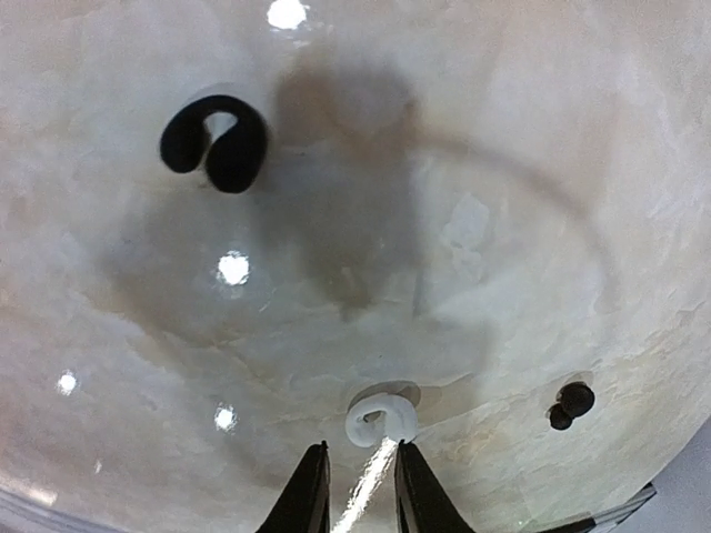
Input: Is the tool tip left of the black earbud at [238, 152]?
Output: no
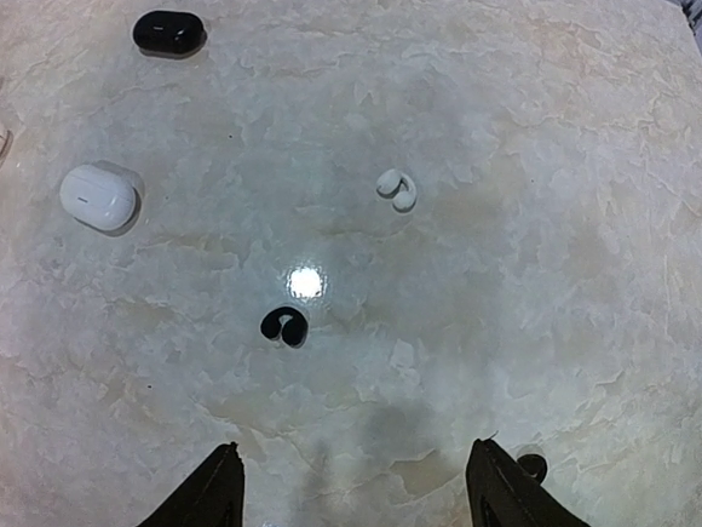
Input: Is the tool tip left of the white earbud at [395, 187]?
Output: yes
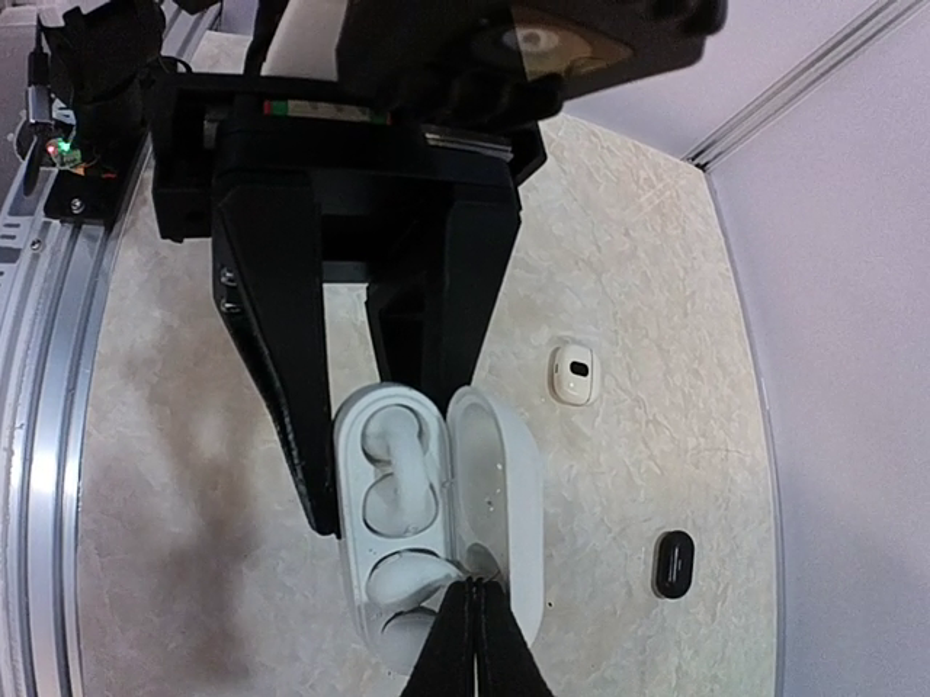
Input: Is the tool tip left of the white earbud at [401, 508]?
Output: no
